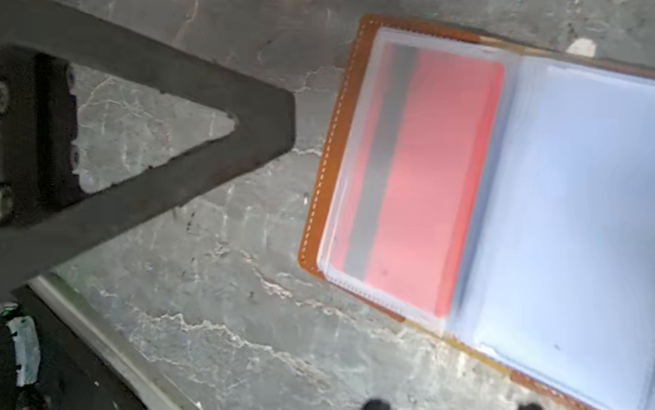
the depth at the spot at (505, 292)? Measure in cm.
18.2 centimetres.

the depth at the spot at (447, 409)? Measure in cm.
20.5 centimetres.

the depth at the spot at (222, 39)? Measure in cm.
29.2 centimetres.

